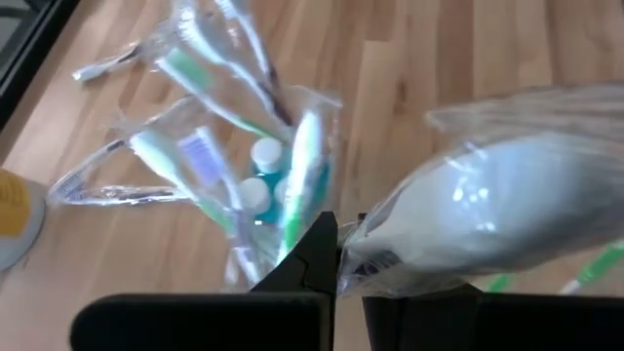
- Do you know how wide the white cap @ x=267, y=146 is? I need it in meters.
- It's about 0.023 m across.
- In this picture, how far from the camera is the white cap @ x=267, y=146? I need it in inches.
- It's 9.4 in away.
